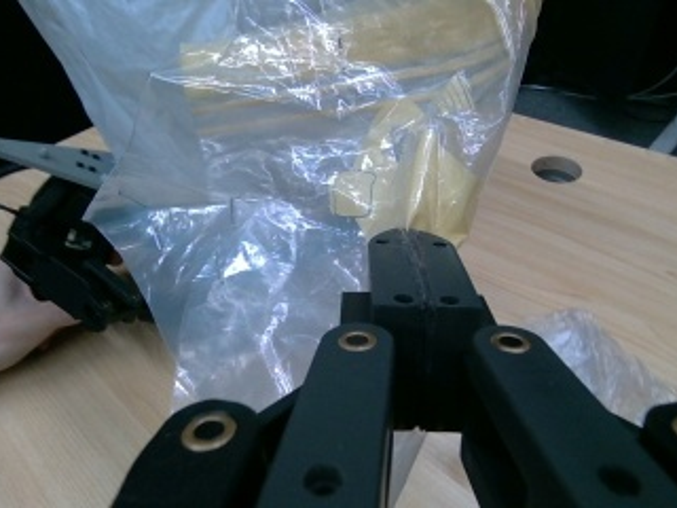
What distance is pixel (576, 56) from the camera at? Tell me briefly. Answer: Seen from the camera, pixel (576, 56) lies at a depth of 164.2 cm.
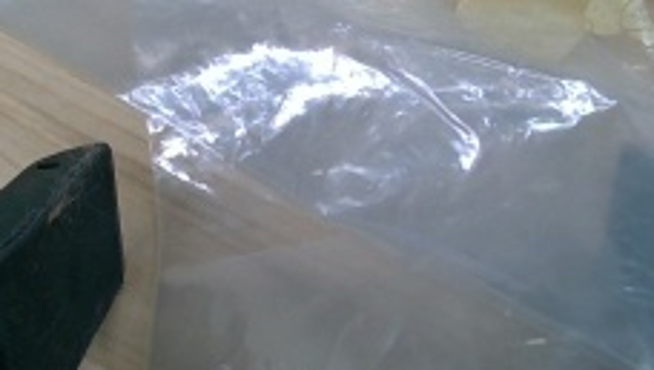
What distance is pixel (595, 173) from the camera at? Tell me briefly. Answer: Seen from the camera, pixel (595, 173) lies at a depth of 9.2 cm.
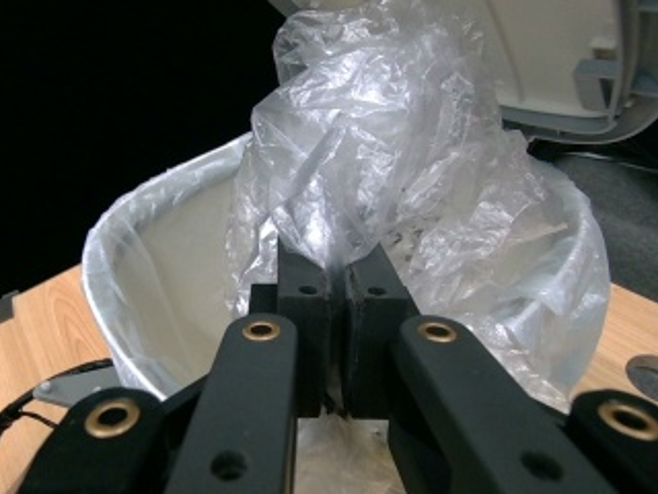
What distance is the liner at (387, 194) from the camera at? Tell me briefly. Answer: Seen from the camera, the liner at (387, 194) lies at a depth of 10.4 cm.
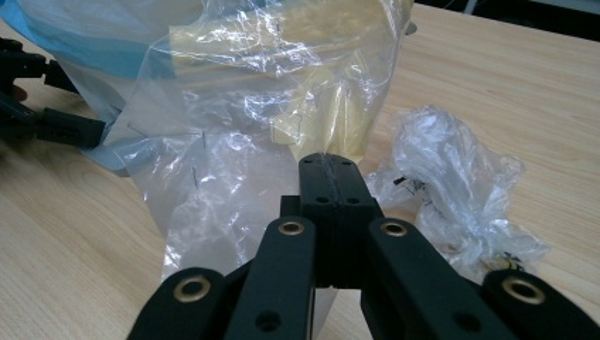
What distance is the crumpled wrapper at (453, 184) from the camera at? Tell me briefly. Answer: Seen from the camera, the crumpled wrapper at (453, 184) lies at a depth of 17.6 cm.
